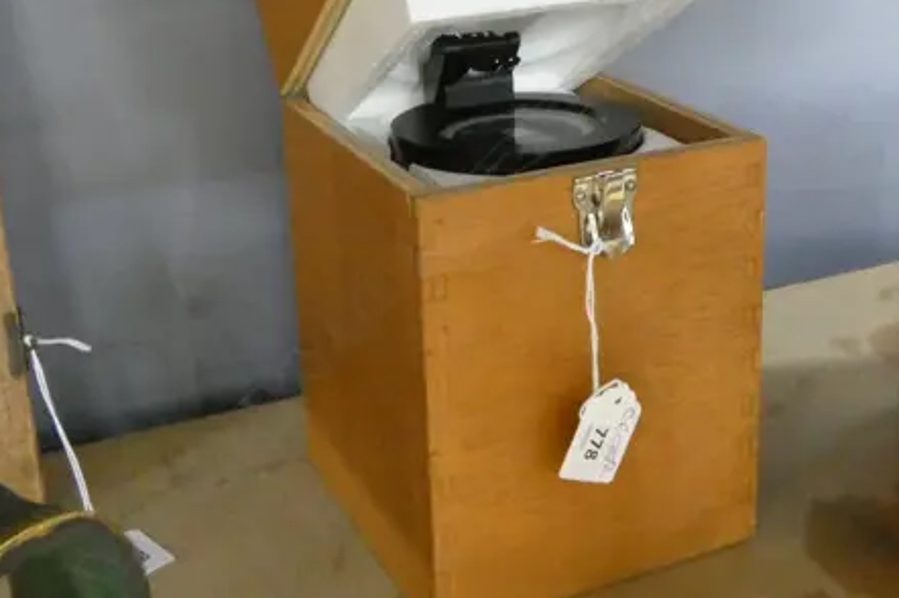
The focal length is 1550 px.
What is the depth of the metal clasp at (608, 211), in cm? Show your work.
Endpoints: (608, 170), (608, 255)
Real size: about 3.7 cm
Size in pixels = 255 - 170 = 85 px
Distance from the camera = focal length * real size / size in pixels = 1550 * 3.7 / 85 = 67.5 cm
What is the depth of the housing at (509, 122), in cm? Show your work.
Endpoints: (389, 127), (642, 127)
Real size: about 12.2 cm
Size in pixels = 642 - 389 = 253 px
Distance from the camera = focal length * real size / size in pixels = 1550 * 12.2 / 253 = 74.7 cm
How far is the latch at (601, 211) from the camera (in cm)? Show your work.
Endpoints: (608, 170), (608, 255)
Real size: about 3.7 cm
Size in pixels = 255 - 170 = 85 px
Distance from the camera = focal length * real size / size in pixels = 1550 * 3.7 / 85 = 67.5 cm
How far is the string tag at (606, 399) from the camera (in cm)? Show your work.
Endpoints: (578, 242), (603, 485)
Real size: about 10.7 cm
Size in pixels = sqrt((603 - 578)^2 + (485 - 242)^2) = 244 px
Distance from the camera = focal length * real size / size in pixels = 1550 * 10.7 / 244 = 68.0 cm
